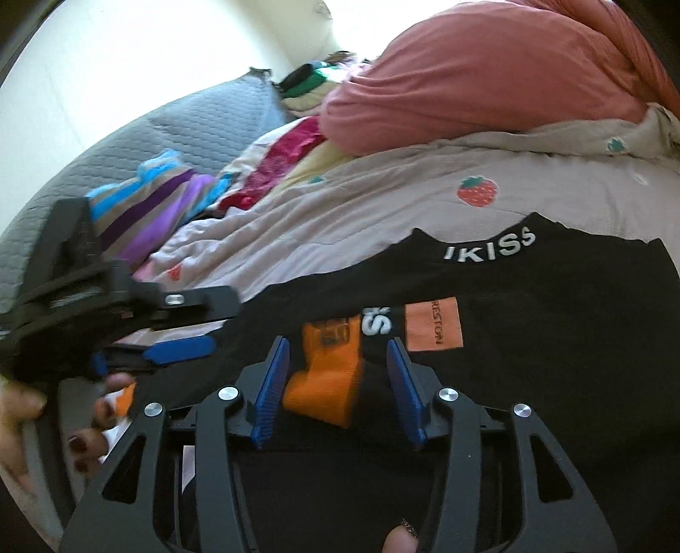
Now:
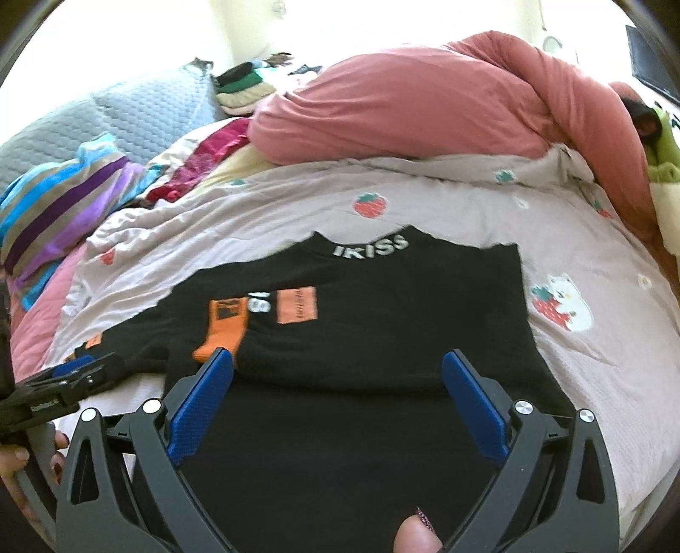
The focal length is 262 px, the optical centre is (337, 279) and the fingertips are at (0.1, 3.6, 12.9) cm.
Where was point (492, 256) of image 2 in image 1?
[638, 247]
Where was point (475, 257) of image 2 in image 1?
[620, 250]
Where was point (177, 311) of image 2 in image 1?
[252, 336]
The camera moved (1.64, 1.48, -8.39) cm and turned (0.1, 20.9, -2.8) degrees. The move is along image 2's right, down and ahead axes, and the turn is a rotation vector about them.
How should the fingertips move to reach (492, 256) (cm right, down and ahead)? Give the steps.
In image 1: (638, 247)
Lens distortion: too large to triangulate
Depth by eye ≈ 26.7 cm
Right of the camera ≈ 18.1 cm
Down from the camera ≈ -2.7 cm
Offset = (right, down, depth) - fingertips = (18.1, -2.7, 26.7) - (0.1, 3.6, 12.9) = (18.0, -6.3, 13.8) cm
Between the fingers? no
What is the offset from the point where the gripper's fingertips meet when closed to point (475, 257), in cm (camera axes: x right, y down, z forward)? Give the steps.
In image 1: (620, 250)
Lens distortion: too large to triangulate
Depth by eye ≈ 28.3 cm
Right of the camera ≈ 16.6 cm
Down from the camera ≈ -2.6 cm
Offset = (right, down, depth) - fingertips = (16.6, -2.6, 28.3) - (0.1, 3.6, 12.9) = (16.5, -6.2, 15.4) cm
Between the fingers? no
